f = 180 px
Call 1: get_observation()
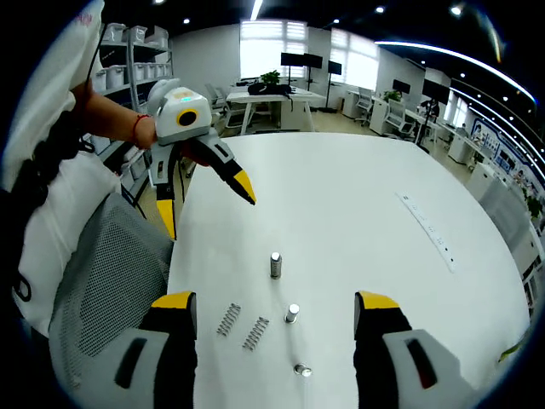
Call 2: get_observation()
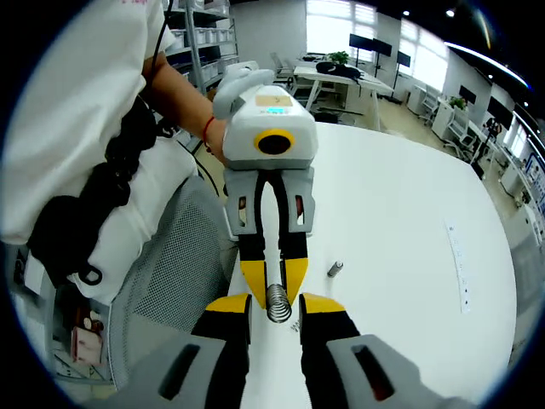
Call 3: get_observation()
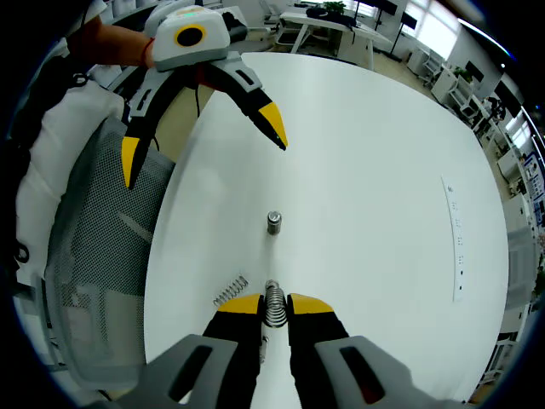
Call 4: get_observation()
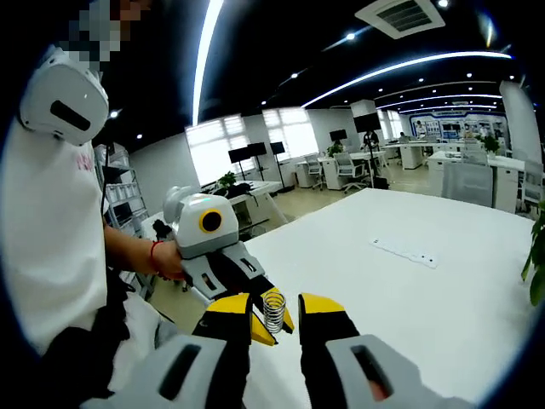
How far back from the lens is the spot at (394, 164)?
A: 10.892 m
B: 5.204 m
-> B
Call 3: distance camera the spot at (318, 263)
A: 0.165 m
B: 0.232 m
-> B
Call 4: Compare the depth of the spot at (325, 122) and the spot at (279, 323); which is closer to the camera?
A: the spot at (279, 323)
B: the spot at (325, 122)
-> A
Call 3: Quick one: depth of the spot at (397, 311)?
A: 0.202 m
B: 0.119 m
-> A
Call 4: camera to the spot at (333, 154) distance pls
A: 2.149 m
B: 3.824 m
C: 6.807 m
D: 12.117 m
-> B
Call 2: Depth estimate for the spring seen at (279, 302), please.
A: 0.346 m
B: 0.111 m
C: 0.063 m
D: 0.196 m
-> B
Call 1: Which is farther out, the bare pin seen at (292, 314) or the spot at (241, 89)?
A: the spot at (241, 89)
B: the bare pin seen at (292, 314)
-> A
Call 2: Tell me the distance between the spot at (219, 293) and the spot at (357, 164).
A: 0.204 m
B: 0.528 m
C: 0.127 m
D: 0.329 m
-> B
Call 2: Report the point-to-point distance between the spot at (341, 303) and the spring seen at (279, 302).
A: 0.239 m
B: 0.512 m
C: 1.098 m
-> A
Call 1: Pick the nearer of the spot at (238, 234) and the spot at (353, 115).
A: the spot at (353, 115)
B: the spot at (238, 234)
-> B
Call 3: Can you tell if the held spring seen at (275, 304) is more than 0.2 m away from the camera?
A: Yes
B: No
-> B
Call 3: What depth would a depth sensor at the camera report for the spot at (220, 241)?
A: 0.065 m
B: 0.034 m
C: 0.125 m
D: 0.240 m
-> D
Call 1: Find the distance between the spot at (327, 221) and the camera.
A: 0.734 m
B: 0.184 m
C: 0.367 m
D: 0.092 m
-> C
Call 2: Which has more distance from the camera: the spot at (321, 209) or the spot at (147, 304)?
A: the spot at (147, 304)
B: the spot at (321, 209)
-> B
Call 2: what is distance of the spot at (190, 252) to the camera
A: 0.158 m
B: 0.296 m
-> B
